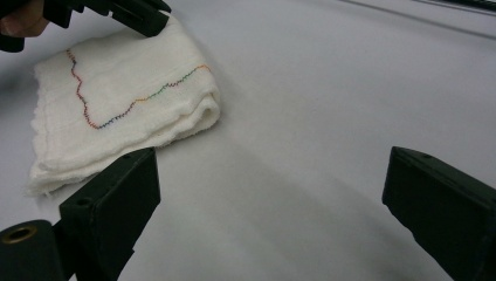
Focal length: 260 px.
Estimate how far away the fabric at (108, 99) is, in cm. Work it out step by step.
Physical size ≈ 13.5 cm
Edges: (35, 130), (204, 60)
Size in pixels = √((204 - 35)² + (130 - 60)²) = 183 px
Depth = focal length × physical size / size in pixels = 260 × 13.5 / 183 = 19.2 cm
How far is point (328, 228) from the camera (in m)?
0.12
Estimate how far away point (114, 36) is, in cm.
22.4
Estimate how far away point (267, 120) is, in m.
0.16
